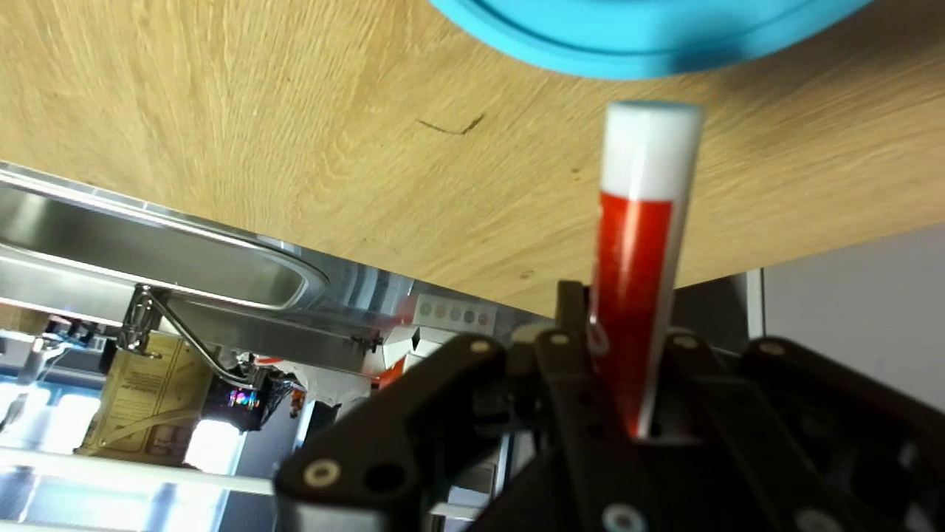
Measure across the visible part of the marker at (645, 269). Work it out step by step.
Physical span ≈ 1.7 cm
Edge pixels: (595, 263), (675, 273)
Apparent span = √((675 − 595)² + (273 − 263)²) = 81 px
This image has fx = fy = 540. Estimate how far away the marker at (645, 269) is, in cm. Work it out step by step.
Depth = focal length × physical span / apparent span = 540 × 1.7 / 81 = 11.3 cm
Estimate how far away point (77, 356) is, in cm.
323.8
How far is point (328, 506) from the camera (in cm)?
7.9
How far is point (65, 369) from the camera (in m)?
3.21
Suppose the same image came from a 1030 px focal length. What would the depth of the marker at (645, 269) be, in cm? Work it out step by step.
Depth = focal length × physical span / apparent span = 1030 × 1.7 / 81 = 21.6 cm
